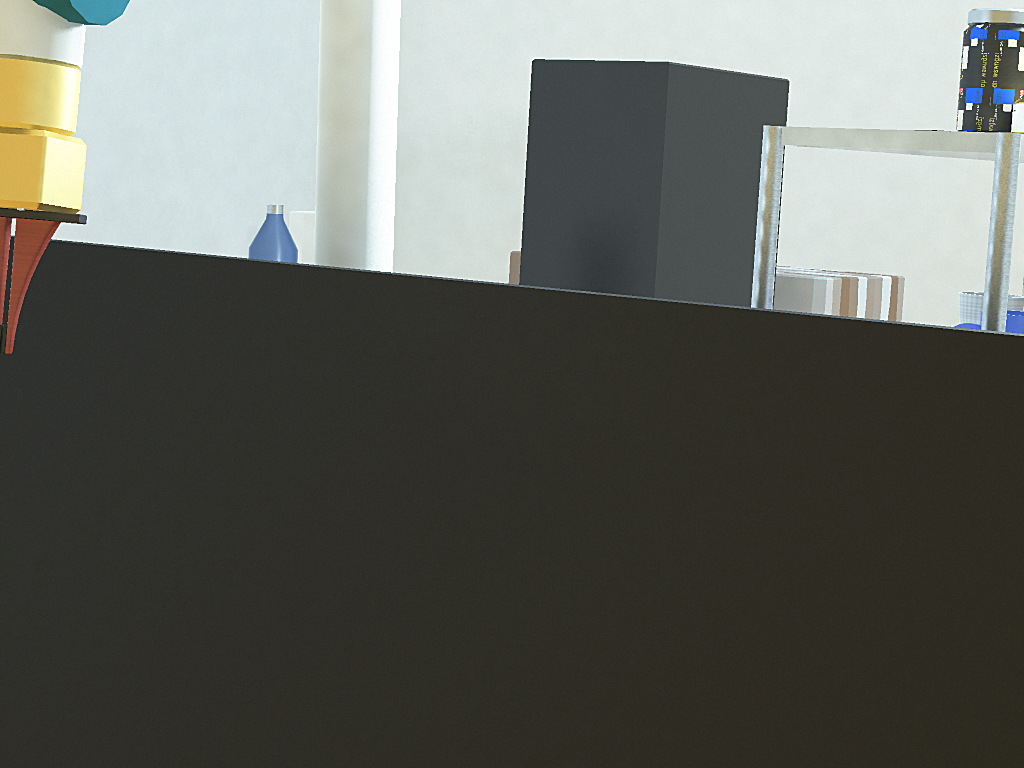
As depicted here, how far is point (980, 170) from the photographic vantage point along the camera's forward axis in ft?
17.28

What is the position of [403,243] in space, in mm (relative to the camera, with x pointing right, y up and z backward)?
(-321, 416, -6046)

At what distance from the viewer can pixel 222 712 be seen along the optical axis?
1.63 m

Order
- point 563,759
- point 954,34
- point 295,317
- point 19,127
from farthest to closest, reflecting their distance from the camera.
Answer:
point 954,34 > point 295,317 > point 563,759 > point 19,127

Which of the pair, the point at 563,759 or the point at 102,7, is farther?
the point at 563,759

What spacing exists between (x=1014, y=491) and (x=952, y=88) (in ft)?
13.82

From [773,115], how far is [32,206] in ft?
9.75

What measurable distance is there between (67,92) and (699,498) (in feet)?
1.62

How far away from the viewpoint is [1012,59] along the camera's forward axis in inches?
73.28

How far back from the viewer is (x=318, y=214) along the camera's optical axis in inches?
69.31

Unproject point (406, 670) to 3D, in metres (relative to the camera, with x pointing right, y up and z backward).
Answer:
(-0.079, -0.214, -1.522)

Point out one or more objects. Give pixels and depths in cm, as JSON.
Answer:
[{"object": "jar", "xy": [991, 70], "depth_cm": 186.5}]

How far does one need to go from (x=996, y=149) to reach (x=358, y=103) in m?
0.54

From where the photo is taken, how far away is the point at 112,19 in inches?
52.36

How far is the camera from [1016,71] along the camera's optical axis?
1.86 meters

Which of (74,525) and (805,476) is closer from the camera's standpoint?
(805,476)

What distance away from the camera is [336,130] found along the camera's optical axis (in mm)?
1734

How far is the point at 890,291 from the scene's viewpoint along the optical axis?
15.008 ft
